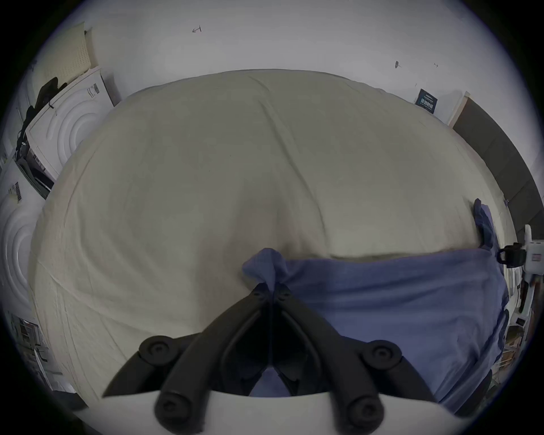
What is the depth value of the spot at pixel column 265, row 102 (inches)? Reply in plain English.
Seen from the camera, the spot at pixel column 265, row 102 lies at a depth of 10 in.
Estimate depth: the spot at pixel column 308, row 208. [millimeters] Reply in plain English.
Seen from the camera, the spot at pixel column 308, row 208 lies at a depth of 142 mm.
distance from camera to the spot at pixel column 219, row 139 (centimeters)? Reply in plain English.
In camera coordinates, the spot at pixel column 219, row 139 has a depth of 19 cm.
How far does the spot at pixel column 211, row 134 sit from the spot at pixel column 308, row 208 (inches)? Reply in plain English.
The 3D distance between the spot at pixel column 308, row 208 and the spot at pixel column 211, row 134 comes to 7 in.
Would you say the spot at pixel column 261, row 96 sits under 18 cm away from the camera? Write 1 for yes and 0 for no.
0
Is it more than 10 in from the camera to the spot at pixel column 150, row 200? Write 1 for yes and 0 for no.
0
